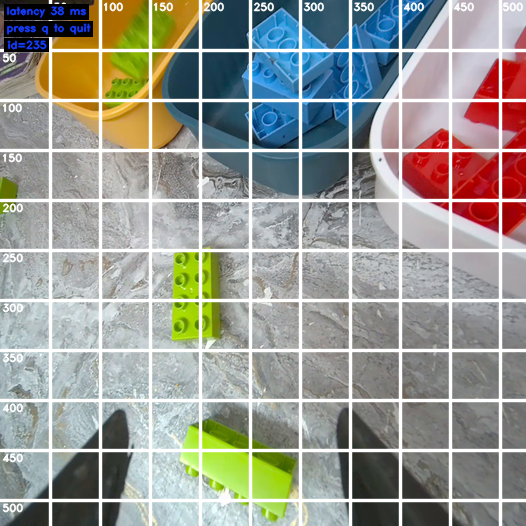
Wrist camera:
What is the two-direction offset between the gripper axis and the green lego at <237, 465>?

Move the gripper 0.2 in to the right and 3.2 in down.

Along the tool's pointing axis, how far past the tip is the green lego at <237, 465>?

That'd be 1.3 in.

